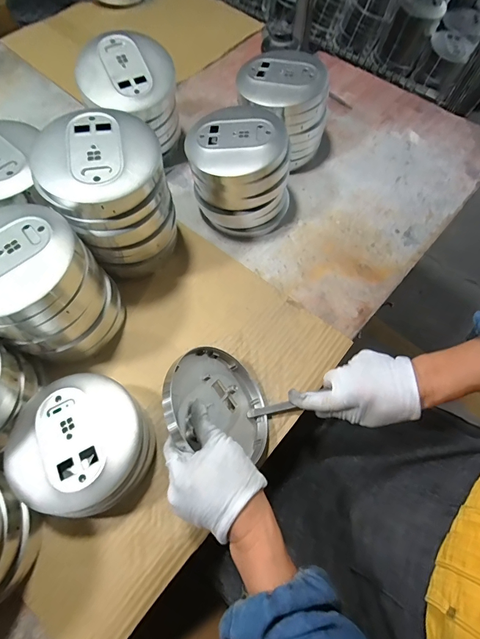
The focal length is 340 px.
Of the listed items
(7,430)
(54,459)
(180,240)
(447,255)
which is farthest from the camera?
(447,255)

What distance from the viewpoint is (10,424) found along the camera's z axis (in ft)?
1.233

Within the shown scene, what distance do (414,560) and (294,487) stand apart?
0.151m

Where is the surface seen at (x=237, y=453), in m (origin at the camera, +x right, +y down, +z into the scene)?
(-0.002, 0.124, 0.319)

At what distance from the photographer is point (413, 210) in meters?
0.556

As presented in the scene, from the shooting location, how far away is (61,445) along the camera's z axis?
34.6 cm

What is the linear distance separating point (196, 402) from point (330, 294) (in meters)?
0.255

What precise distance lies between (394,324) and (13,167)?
43.01 inches

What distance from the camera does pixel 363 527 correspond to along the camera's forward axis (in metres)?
0.372

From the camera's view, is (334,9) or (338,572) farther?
(334,9)

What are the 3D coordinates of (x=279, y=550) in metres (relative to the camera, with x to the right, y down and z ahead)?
(0.032, 0.189, 0.281)

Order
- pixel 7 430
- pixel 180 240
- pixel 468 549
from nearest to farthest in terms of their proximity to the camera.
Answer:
1. pixel 468 549
2. pixel 7 430
3. pixel 180 240

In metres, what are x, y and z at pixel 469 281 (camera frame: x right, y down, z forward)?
(0.878, -0.146, 1.318)

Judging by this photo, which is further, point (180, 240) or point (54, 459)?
point (180, 240)

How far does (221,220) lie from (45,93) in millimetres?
502

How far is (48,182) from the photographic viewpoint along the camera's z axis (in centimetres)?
35.0

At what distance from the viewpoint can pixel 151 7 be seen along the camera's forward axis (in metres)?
0.840

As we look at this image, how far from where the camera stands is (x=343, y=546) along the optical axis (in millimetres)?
394

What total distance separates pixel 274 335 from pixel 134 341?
0.615ft

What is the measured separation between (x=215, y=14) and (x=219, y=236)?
64.7 centimetres

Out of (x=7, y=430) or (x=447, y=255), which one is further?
(x=447, y=255)

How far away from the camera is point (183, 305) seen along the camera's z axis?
48.6 centimetres

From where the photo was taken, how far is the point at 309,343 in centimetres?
45.5
